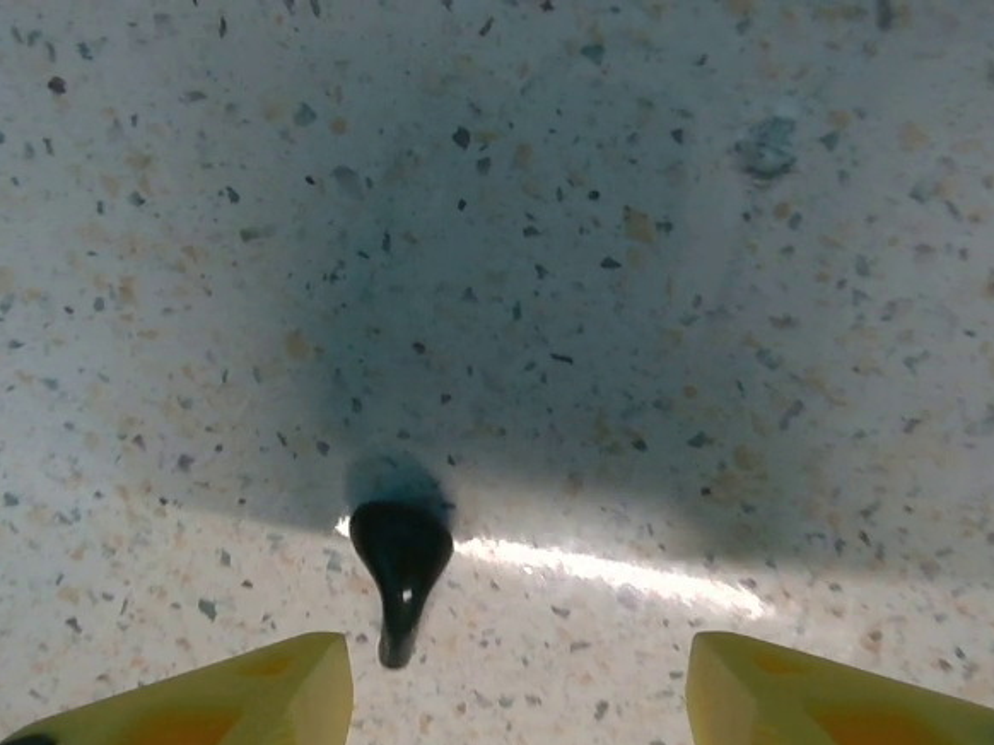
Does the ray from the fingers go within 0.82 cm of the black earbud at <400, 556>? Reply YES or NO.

NO

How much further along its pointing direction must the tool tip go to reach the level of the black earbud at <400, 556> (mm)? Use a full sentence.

Along the tool axis, the black earbud at <400, 556> sits beyond the tool tip by 14 mm.

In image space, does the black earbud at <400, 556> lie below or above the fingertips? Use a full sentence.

In the picture, the black earbud at <400, 556> is above the fingertips.

